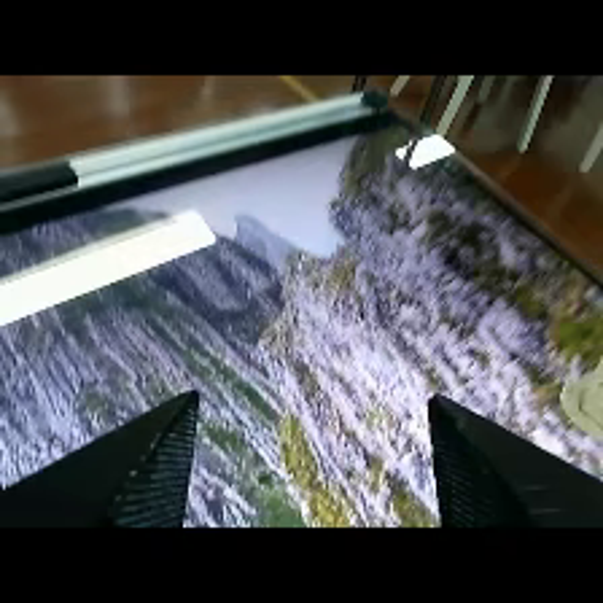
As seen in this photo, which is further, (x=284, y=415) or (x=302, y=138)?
(x=302, y=138)

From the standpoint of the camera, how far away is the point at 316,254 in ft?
3.047

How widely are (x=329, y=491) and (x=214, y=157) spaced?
1.968 feet

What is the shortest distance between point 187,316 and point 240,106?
74.11 inches

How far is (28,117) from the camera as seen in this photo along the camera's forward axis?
2206 mm

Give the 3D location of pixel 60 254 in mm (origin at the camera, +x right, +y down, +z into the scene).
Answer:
(-291, -72, 839)

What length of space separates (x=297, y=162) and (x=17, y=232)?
0.455 metres

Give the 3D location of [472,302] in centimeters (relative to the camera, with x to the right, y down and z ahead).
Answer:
(26.4, -1.0, 91.0)

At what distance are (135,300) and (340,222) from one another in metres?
0.346

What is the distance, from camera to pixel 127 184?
0.959 meters

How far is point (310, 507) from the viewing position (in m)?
0.643

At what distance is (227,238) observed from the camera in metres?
0.918

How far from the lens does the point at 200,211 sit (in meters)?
0.946

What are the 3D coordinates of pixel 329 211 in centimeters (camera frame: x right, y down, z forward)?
(6.9, -15.2, 99.7)

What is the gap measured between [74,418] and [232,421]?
16.6cm

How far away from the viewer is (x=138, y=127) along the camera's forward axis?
7.512ft

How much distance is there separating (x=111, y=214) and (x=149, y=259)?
0.107 metres

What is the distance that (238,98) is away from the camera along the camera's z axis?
254.3cm

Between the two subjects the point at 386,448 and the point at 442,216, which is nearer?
the point at 386,448

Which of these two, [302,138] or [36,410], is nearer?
[36,410]

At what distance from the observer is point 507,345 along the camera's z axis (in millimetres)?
865
